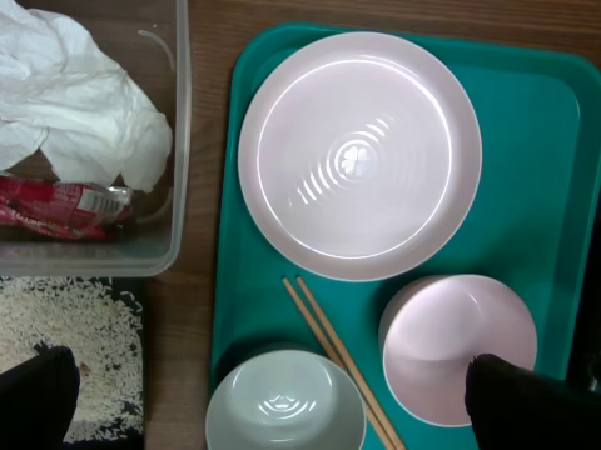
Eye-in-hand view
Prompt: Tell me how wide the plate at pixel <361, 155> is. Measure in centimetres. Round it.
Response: 19

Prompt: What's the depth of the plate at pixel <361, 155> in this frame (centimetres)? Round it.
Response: 32

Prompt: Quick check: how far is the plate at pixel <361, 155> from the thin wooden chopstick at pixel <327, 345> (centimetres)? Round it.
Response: 16

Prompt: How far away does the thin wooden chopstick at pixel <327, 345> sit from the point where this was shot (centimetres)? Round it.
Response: 34

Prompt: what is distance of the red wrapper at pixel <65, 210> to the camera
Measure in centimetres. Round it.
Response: 30

